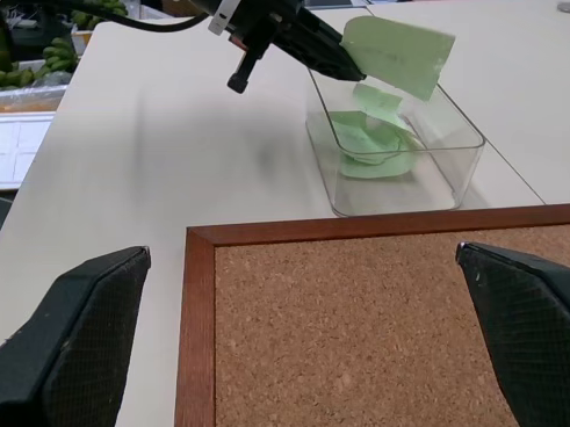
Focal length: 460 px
1. Tell me if point (189, 280) is beyond 0.1 meters from the camera. (Y/N)
Y
2. Which has the lower depth value, point (187, 202) or point (405, 110)?
point (187, 202)
3. In terms of distance from the camera, does point (282, 149) exceed point (99, 357)? (Y/N)
Y
4. Which is farther out, point (139, 159) or point (120, 275)?
point (139, 159)
5. dist point (187, 202) to point (120, 275)?
0.258 meters
